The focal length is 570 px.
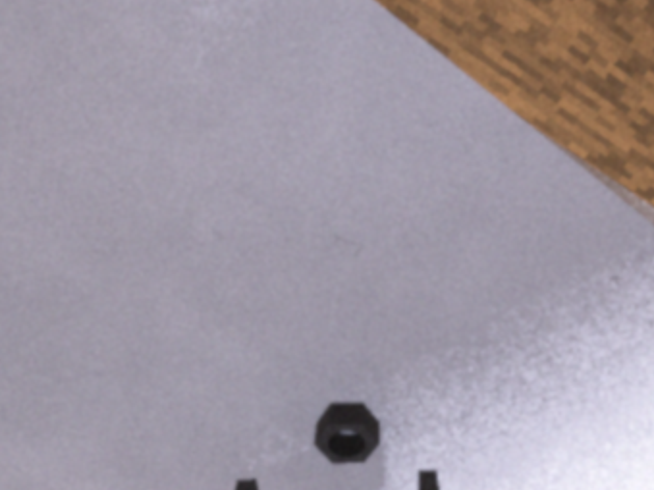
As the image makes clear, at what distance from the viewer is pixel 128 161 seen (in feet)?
0.339

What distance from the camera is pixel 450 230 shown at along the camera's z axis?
10.5 centimetres

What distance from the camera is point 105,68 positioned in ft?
0.313

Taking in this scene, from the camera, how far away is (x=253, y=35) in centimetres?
9.1

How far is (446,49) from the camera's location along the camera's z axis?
887 millimetres

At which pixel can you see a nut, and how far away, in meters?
(348, 442), 0.131 meters
